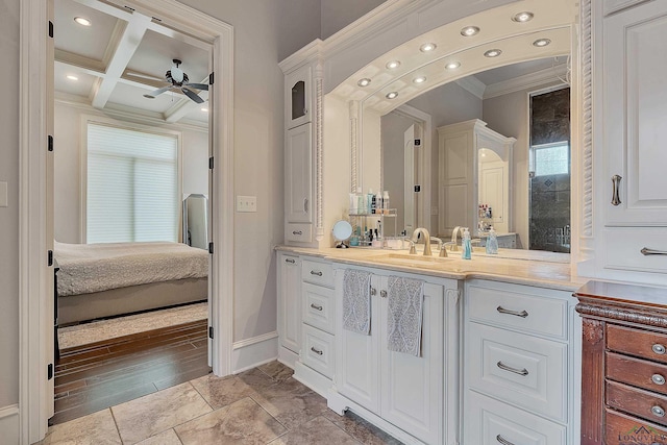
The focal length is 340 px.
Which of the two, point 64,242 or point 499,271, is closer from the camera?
point 499,271

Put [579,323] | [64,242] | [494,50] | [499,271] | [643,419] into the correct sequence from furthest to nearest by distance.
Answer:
[64,242]
[494,50]
[499,271]
[579,323]
[643,419]

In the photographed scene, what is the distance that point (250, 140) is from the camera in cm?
260

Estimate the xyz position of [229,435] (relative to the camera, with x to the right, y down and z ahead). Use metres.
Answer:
(-0.55, 1.13, 1.78)

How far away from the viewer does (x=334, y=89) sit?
8.30 ft

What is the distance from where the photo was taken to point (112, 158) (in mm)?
5902

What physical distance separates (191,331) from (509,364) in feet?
9.69

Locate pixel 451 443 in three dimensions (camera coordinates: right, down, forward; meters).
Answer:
(0.53, 0.98, 1.50)

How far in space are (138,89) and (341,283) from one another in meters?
4.93

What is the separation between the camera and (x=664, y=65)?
1.20 m

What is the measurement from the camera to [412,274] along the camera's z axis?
162 centimetres

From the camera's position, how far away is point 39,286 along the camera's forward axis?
69.7 inches

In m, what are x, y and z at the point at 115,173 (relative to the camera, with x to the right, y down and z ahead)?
(-3.86, -0.87, 5.93)

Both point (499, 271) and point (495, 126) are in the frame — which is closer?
point (499, 271)

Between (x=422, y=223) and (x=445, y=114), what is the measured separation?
0.80 metres

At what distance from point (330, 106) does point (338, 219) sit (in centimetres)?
89

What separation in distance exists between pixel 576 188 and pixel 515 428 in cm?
107

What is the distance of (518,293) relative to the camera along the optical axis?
4.44 feet

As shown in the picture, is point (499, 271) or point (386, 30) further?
point (386, 30)

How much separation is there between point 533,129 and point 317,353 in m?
1.95

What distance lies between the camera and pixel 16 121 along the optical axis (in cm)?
171

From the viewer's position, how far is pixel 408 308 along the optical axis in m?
1.62

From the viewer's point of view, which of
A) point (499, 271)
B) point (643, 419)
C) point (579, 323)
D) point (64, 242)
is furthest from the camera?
point (64, 242)
